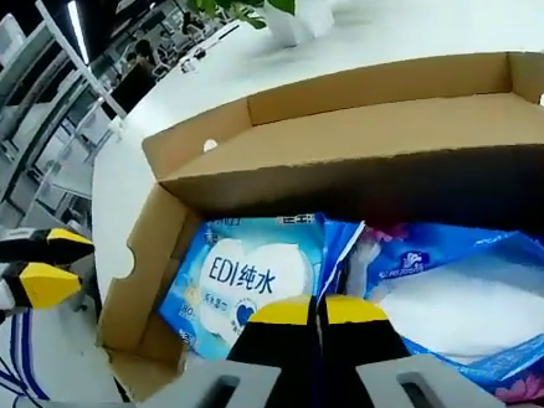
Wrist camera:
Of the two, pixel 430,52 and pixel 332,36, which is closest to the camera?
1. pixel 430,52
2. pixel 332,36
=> 1
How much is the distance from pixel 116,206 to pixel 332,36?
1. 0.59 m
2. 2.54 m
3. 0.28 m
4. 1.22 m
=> 1
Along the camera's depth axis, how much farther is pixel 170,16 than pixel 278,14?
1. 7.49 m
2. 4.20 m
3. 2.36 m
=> 2
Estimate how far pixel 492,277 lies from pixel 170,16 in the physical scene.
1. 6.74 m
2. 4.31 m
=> 1
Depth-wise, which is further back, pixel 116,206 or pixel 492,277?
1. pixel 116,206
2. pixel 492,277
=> 1
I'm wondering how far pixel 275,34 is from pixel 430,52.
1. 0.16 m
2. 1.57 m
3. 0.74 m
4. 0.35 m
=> 4
